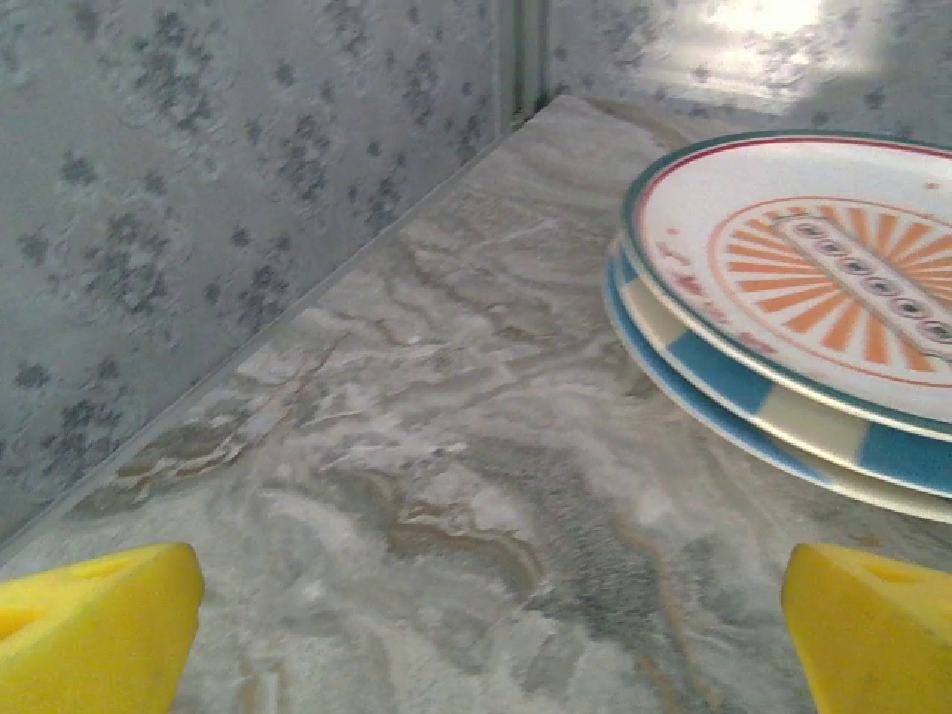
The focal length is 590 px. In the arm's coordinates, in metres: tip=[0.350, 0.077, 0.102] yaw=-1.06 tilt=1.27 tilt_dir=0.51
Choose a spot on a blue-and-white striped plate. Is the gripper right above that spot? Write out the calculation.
Blue-and-white striped plate: at (848, 482)
Going straight down, the gripper lands: below the image
Error right in the image: about 0.099 m
Error up in the image: about 0.051 m
Image right, in the arm's axes = (cos(yaw), sin(yaw)) = (cos(-1.06), sin(-1.06)) = (0.489, -0.872)
Image up, in the arm's axes = (-sin(yaw), cos(yaw)) = (0.872, 0.489)
Move = error right * image right + error up * image up = 0.099 * (0.489, -0.872) + 0.051 * (0.872, 0.489) = (0.093, -0.061) m
Target = tip + move = (0.350, 0.077) + (0.093, -0.061) = (0.443, 0.016) m
Distance to move = sqrt(0.093^2 + (-0.061)^2) = 0.111 m
Lined up (within 0.02 m)? 0.111 >= 0.02, so no
